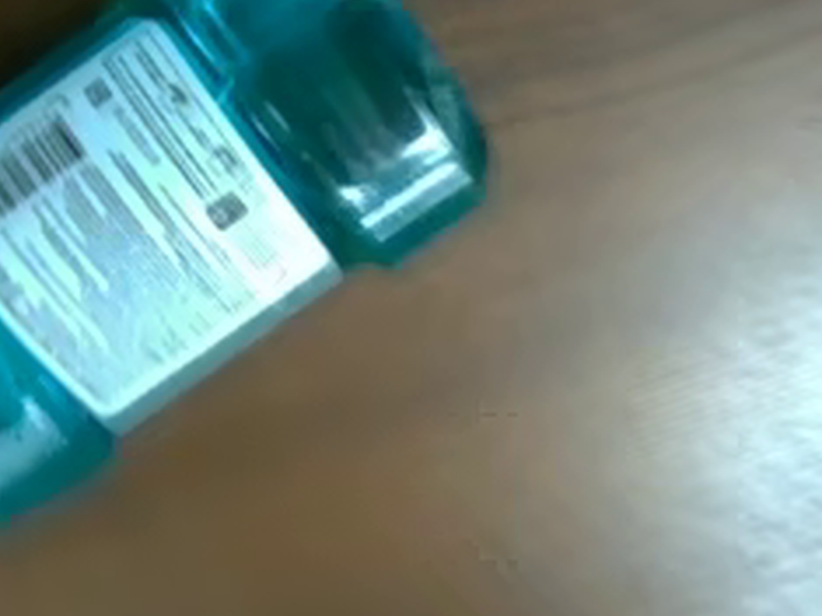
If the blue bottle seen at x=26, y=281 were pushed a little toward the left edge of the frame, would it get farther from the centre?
yes
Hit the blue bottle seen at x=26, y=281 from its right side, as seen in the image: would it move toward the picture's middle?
no
